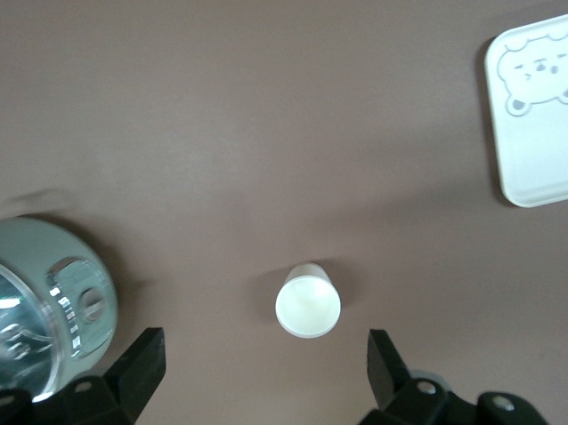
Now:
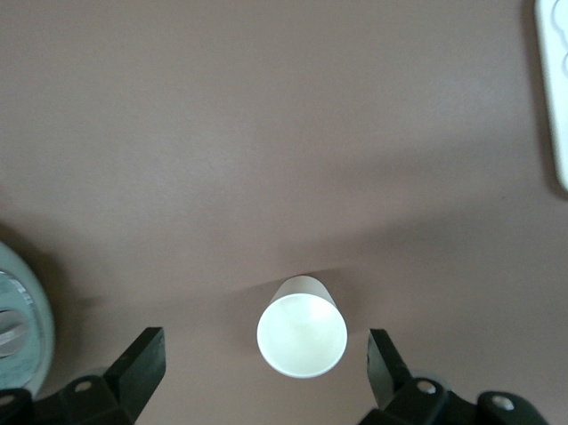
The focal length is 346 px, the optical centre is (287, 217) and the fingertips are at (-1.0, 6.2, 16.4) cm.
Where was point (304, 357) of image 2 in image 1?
[309, 323]
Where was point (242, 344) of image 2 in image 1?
[263, 317]
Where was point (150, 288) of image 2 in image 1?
[190, 273]
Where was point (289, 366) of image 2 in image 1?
[298, 329]
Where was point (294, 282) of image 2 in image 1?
[301, 268]
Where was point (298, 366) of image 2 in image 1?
[304, 329]
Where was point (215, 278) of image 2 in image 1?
[241, 265]
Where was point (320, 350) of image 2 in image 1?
[321, 318]
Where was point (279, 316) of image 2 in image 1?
[290, 294]
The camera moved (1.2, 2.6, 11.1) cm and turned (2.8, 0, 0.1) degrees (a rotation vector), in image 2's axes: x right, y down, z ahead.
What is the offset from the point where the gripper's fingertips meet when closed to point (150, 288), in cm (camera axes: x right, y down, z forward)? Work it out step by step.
Same point in image 1: (190, 273)
Lens distortion: small
Corrected for the turn = (190, 273) rotated by (-2.8, 0, -0.1) degrees = (189, 291)
Disparity in x = 189 − 150 = 39 px
Pixels from centre = 189 − 287 = -98 px
Depth = (focal length × move right − pixels from centre × move ahead) / disparity = (346 × 1.2 − (-98) × 11.1) / 39 = (415.2 − (-1087.8)) / 39 = 1503 / 39 = 38.5 cm
Right of the camera ≈ -15.4 cm
Down from the camera ≈ 8.0 cm
Offset = (right, down, depth) − fingertips = (-15.4, 8.0, 38.5) − (-1.0, 6.2, 16.4) = (-14.4, 1.8, 22.1) cm
Between the fingers? no
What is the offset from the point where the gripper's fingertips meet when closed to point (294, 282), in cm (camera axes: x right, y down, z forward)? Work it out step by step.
Same point in image 1: (301, 268)
Lens distortion: small
Corrected for the turn = (301, 268) rotated by (-2.8, 0, -0.1) degrees = (301, 285)
Disparity in x = 301 − 294 = 7 px, too small to triangulate
Estimated depth ≈ 34.7 cm
Right of the camera = (x − centre x) × depth / focal length = (294 − 287) × 34.7 / 346 = 0.7 cm
Down from the camera = (y − centre y) × depth / focal length = (282 − 217) × 34.7 / 346 = 6.5 cm
Offset = (right, down, depth) − fingertips = (0.7, 6.5, 34.7) − (-1.0, 6.2, 16.4) = (1.7, 0.3, 18.3) cm
Between the fingers? no
